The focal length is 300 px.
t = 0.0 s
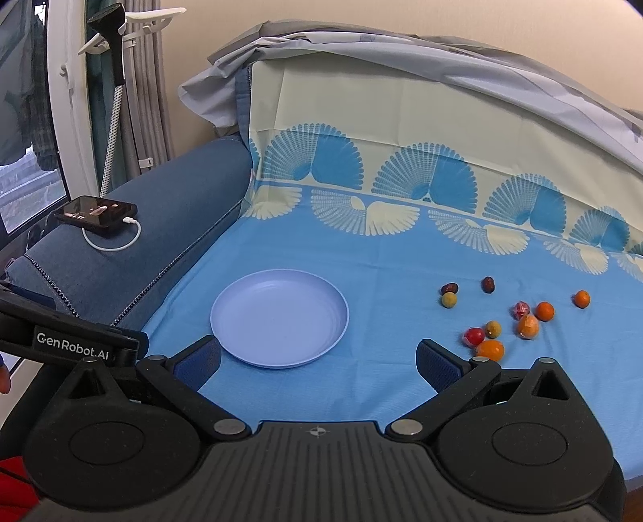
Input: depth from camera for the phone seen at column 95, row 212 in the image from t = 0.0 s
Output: ~36.5 centimeters
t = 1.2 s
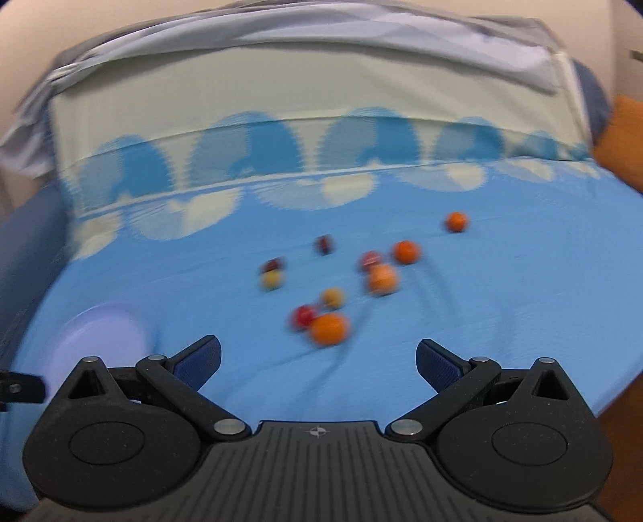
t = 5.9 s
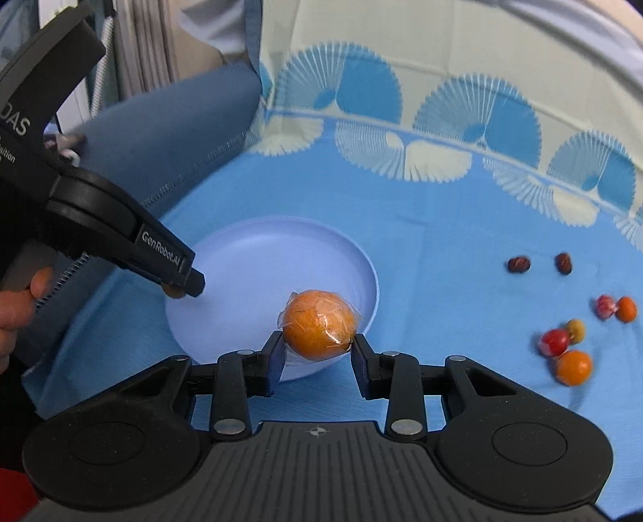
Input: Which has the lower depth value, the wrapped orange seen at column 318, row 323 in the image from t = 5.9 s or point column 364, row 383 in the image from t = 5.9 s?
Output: point column 364, row 383 in the image from t = 5.9 s
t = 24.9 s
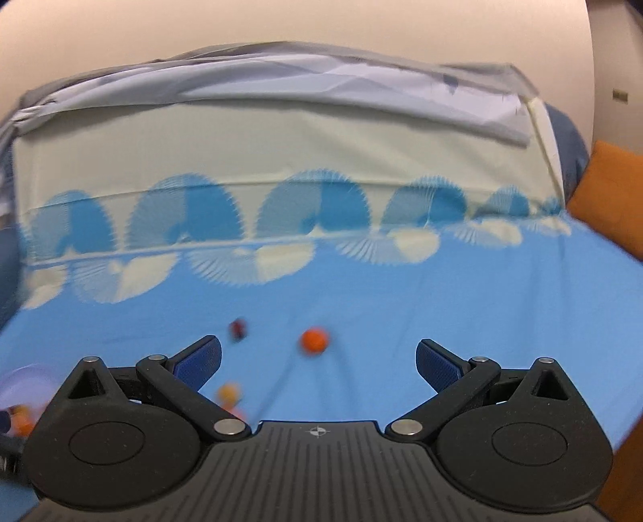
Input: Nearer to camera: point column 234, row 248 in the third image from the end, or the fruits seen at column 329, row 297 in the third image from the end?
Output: the fruits seen at column 329, row 297 in the third image from the end
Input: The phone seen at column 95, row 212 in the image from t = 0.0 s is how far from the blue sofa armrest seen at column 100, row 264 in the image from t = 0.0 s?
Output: ~9.9 centimeters
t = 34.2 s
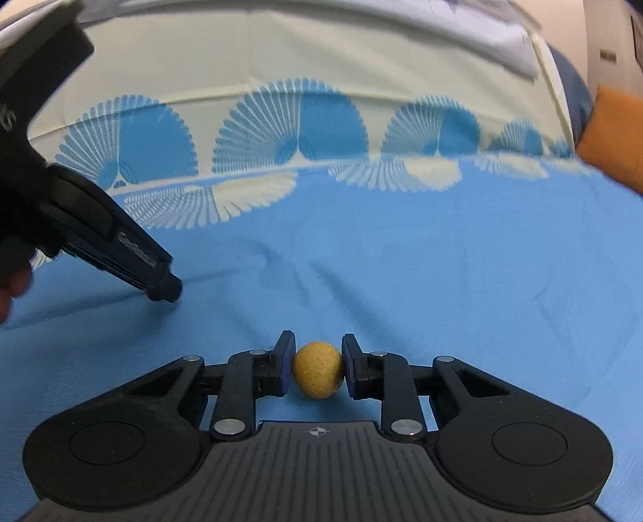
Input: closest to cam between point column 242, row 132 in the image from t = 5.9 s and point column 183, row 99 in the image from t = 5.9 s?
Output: point column 183, row 99 in the image from t = 5.9 s
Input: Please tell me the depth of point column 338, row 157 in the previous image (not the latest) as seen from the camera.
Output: ~64.6 centimeters
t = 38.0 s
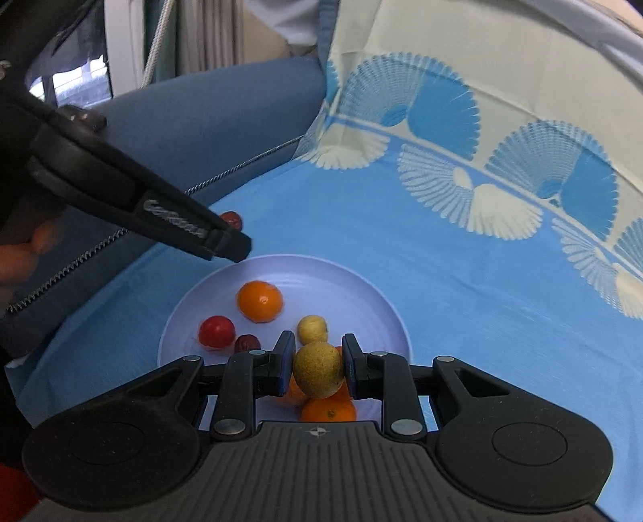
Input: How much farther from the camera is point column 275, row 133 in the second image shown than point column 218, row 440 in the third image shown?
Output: 56.7 centimeters
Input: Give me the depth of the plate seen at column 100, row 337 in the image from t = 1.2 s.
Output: ~33.6 centimeters
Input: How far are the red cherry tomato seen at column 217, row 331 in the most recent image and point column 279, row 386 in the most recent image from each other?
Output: ~13.8 centimeters
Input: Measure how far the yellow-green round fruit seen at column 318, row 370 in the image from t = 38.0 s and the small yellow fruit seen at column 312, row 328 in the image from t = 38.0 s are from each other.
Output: ~11.2 centimeters
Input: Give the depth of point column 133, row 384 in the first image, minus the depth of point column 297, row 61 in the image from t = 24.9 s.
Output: -47.3 centimeters
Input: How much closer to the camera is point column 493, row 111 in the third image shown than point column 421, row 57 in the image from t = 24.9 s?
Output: 25.9 centimeters
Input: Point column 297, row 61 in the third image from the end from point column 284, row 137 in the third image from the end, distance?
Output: ~18.7 centimeters
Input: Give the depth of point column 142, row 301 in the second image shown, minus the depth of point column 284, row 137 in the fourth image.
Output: -19.8 centimeters
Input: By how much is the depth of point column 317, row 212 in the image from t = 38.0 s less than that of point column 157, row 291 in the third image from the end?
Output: 12.3 centimeters
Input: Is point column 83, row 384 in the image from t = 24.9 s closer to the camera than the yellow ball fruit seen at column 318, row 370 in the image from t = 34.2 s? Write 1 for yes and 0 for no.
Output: 1
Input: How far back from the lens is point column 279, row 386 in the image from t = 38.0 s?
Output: ~9.7 centimeters
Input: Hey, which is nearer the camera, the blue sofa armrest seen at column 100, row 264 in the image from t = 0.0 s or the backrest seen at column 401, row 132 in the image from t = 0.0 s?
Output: the blue sofa armrest
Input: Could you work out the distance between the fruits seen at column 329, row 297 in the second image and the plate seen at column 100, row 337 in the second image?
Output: ~33.1 centimeters
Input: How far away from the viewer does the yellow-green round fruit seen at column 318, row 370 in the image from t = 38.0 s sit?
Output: ~12.1 centimeters
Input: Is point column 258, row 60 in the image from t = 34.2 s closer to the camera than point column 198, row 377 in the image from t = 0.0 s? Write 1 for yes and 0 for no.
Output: 0
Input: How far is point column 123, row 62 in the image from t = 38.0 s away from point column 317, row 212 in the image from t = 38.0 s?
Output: ~94.4 centimeters
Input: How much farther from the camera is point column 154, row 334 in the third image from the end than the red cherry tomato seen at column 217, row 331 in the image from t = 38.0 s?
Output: 19.6 centimeters
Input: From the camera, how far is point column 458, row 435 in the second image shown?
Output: ~5.1 centimeters
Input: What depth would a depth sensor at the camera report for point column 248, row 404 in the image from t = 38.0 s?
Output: ~6.7 centimeters
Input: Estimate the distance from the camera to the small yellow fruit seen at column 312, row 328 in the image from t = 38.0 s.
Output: ~23.3 centimeters
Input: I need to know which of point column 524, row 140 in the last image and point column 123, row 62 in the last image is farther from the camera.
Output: point column 123, row 62 in the last image
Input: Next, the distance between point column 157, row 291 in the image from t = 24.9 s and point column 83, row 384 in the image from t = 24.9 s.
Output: ~50.2 centimeters
